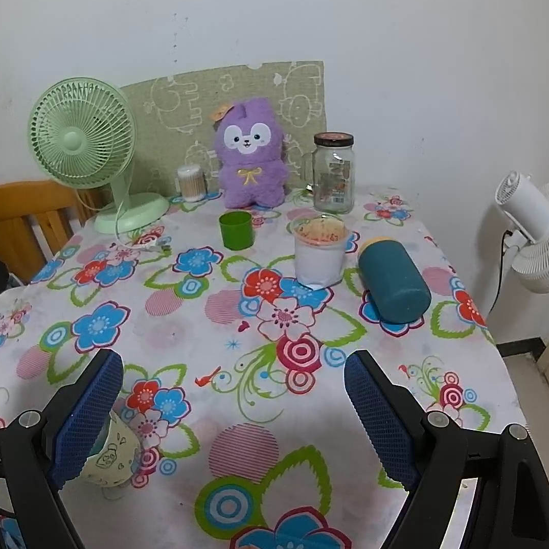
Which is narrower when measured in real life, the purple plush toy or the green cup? green cup
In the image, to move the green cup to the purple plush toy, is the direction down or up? up
